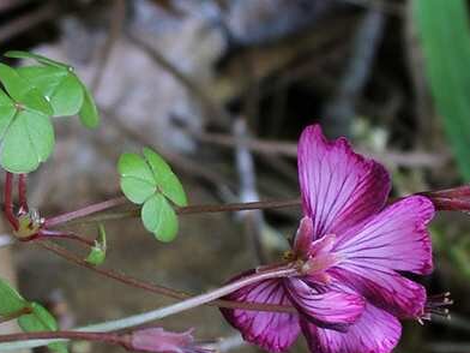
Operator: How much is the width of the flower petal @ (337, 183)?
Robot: Roughly 1 centimeter.
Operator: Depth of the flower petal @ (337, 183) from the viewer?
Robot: Approximately 16 centimeters.
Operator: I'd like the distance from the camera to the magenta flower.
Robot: The depth is 16 centimeters.
